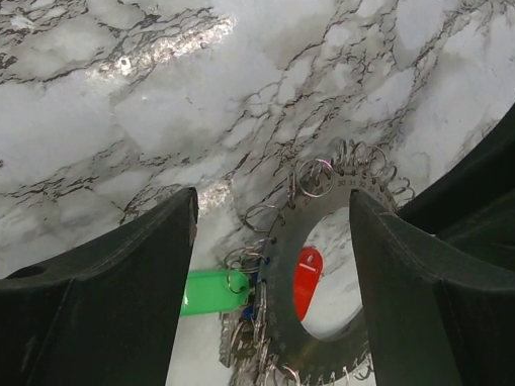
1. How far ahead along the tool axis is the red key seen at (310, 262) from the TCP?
24 mm
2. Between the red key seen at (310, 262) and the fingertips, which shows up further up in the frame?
the fingertips
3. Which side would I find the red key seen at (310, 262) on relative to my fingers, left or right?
right
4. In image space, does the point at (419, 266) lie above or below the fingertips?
below
